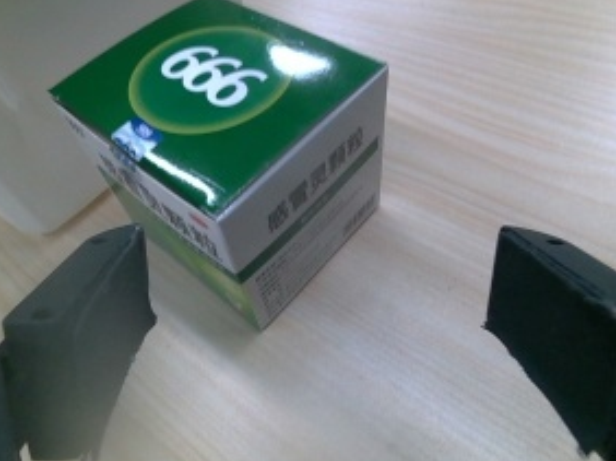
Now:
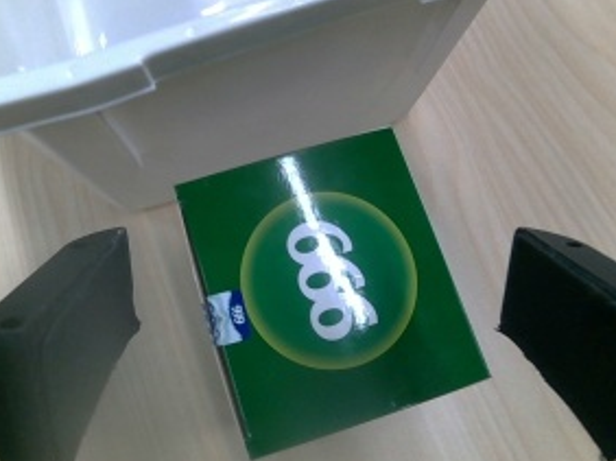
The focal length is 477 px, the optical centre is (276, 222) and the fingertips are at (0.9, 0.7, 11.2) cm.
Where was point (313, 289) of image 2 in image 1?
[201, 85]
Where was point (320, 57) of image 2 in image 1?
out of view
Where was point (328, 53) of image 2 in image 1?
out of view
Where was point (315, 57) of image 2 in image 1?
out of view
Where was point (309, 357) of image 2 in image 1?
[220, 123]
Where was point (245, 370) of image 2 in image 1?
[175, 150]
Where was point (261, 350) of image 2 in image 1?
[178, 140]
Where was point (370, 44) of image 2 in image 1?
out of view
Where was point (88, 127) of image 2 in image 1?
out of view
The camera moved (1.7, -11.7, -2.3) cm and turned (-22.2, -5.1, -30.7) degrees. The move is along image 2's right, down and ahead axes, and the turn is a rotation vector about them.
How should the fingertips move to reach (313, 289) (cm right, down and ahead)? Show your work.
Match in image 1: (201, 85)
Lens distortion: small
Corrected for the turn = (201, 85) rotated by (22.2, 5.1, 30.7) degrees = (385, -157)
Disparity in y = -157 - 289 = -446 px
Pixels from centre = -157 - 222 = -379 px
Depth = (focal length * move down - pixels from centre * move ahead) / disparity = (477 * (-11.7) - (-379) * (-2.3)) / (-446) = (-5580.9 - 871.7) / (-446) = -6452.6 / (-446) = 14.5 cm
Right of the camera = (x - centre x) * depth / focal length = (313 - 276) * 14.5 / 477 = 1.1 cm
Down from the camera = (y - centre y) * depth / focal length = (289 - 222) * 14.5 / 477 = 2.0 cm
Offset = (right, down, depth) - fingertips = (1.1, 2.0, 14.5) - (0.9, 0.7, 11.2) = (0.2, 1.3, 3.3) cm
Would the fingertips close on that exact spot? no
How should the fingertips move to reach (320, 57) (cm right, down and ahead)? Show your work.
Match in image 1: out of view, so can't triangulate
Depth ~ 14.5 cm
Right of the camera = (x - centre x) * depth / focal length = (320 - 276) * 14.5 / 477 = 1.3 cm
Down from the camera = (y - centre y) * depth / focal length = (57 - 222) * 14.5 / 477 = -5.0 cm
Offset = (right, down, depth) - fingertips = (1.3, -5.0, 14.5) - (0.9, 0.7, 11.2) = (0.4, -5.7, 3.3) cm
Would the fingertips close on that exact spot? no
